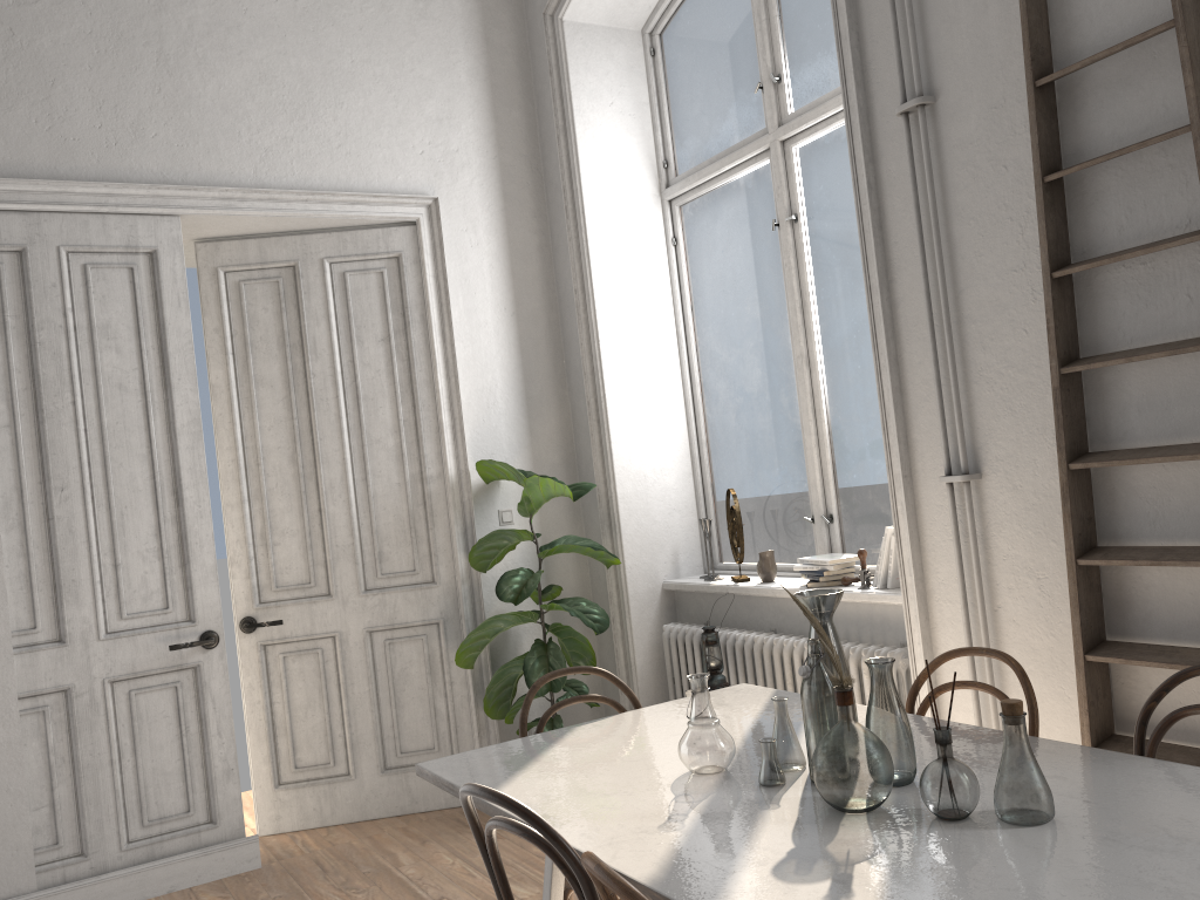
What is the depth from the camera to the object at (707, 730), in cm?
239.6
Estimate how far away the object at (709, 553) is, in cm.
491.8
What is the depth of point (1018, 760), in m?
1.829
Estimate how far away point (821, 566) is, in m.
4.260
